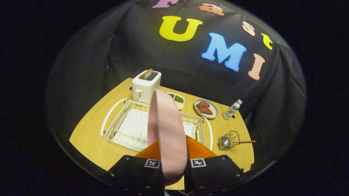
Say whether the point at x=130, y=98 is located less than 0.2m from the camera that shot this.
no
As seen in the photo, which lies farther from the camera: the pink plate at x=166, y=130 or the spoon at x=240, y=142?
the spoon
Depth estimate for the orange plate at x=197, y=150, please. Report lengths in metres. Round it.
0.09m
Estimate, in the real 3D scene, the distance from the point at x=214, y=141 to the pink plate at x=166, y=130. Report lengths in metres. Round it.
0.46m
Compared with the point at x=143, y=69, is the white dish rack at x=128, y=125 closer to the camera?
yes
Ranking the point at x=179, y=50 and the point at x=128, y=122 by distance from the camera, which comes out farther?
the point at x=179, y=50
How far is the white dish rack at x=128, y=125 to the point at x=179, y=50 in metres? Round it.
0.69m
